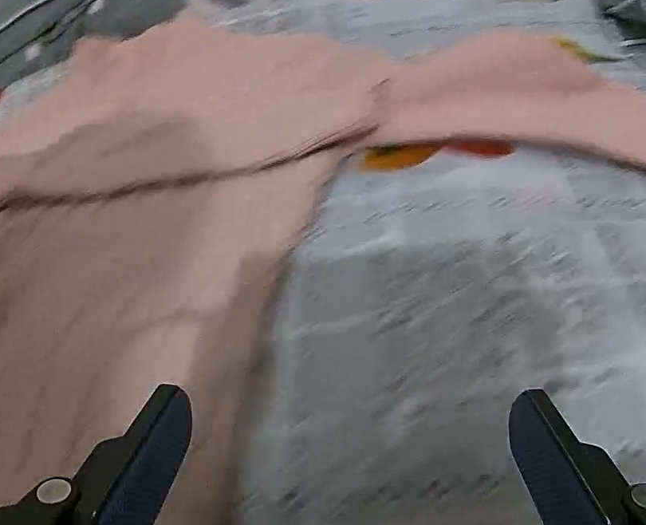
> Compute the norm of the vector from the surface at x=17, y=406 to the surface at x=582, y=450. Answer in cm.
20.2 centimeters.
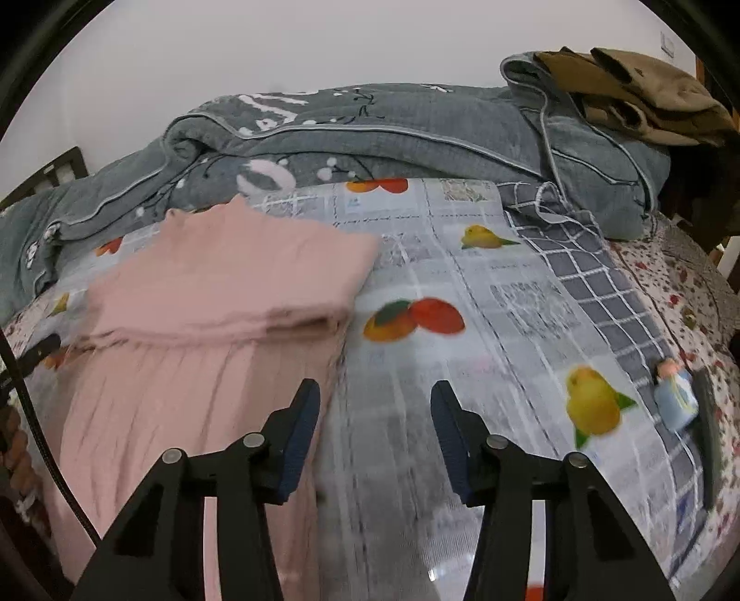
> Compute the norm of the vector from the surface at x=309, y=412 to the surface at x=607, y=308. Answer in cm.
31.8 centimeters.
